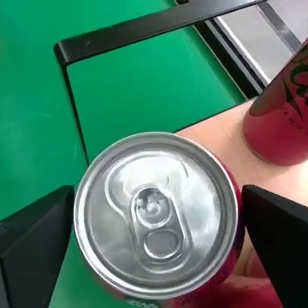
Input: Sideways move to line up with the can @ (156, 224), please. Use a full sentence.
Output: In the left-right direction, the can @ (156, 224) is displaced from the claw by 0.004 m to the left.
